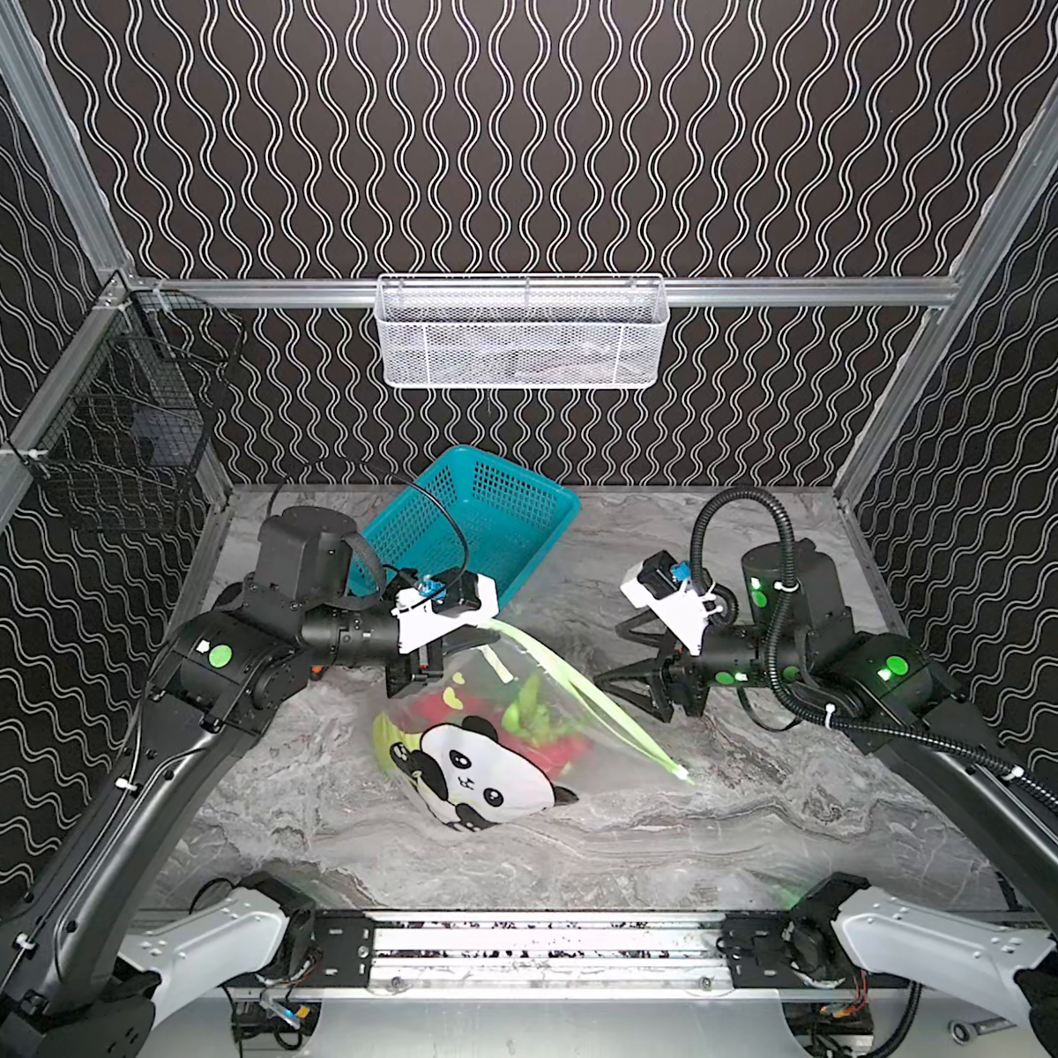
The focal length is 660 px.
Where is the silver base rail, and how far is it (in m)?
(355, 956), 0.755 m
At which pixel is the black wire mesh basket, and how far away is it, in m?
(117, 445), 0.955 m
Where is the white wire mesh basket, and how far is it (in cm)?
(523, 331), 104.3 cm
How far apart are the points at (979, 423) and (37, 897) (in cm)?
114.8
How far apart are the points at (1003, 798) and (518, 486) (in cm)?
80.7
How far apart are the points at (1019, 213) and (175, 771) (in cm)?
113.7
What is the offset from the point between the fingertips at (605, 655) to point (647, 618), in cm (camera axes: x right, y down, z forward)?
4.2, -3.9, -0.6
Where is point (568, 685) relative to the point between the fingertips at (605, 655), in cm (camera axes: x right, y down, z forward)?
-4.3, 2.1, -5.2
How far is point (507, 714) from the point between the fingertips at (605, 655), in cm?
11.7
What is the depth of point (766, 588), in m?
0.53
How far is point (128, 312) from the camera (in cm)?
91.0
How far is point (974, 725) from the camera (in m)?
0.46
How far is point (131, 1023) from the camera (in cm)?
42.8
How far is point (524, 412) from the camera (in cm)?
115.3
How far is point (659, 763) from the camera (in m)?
0.66
